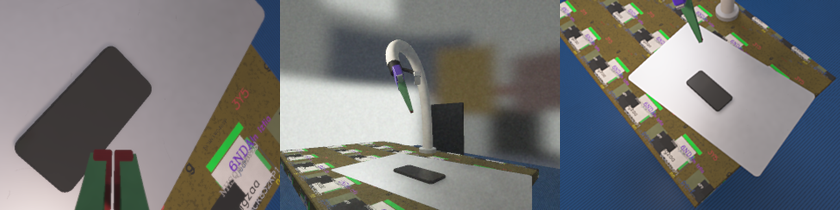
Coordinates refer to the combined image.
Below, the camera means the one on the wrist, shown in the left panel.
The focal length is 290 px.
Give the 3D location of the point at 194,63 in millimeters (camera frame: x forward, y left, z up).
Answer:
(386, -71, 54)

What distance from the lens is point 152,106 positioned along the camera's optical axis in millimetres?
354

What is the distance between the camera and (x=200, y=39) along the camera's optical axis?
39.2 centimetres

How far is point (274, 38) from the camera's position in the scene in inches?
68.39

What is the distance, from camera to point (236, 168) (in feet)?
1.329

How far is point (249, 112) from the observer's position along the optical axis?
422 mm

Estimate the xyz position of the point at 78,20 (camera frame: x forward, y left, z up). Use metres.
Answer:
(0.318, 0.068, 0.095)

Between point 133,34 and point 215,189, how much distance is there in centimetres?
22.2

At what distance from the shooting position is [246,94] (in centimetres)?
42.2

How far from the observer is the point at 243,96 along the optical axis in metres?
0.419

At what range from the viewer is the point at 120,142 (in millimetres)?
333
